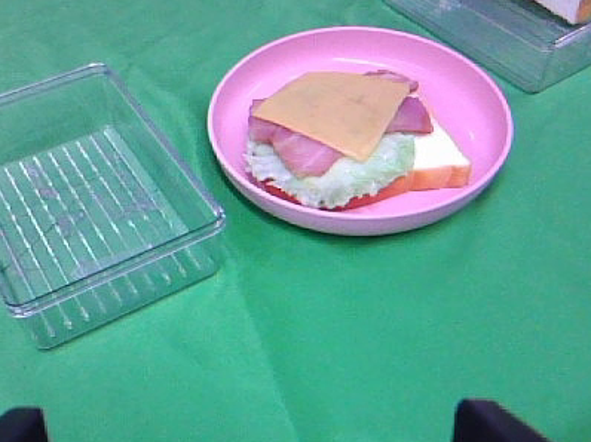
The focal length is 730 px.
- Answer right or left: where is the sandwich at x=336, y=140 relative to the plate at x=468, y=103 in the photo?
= left
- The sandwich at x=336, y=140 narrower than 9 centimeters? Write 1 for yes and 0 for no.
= 0
